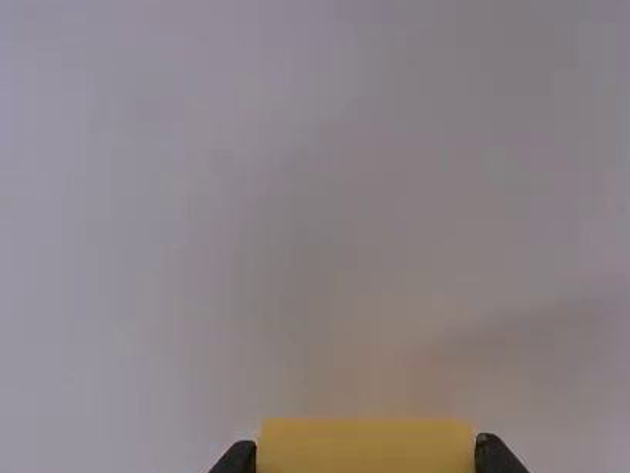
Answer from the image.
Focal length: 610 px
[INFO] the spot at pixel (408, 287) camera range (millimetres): 107
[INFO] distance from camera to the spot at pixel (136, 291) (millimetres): 115
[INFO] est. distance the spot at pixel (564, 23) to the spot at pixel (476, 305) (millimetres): 49
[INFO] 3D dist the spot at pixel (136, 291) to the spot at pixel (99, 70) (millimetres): 40
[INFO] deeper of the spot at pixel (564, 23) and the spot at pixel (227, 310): spot at pixel (227, 310)
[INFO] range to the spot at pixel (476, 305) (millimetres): 106
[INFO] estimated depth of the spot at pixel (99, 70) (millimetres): 101
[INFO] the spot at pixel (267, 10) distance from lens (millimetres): 93
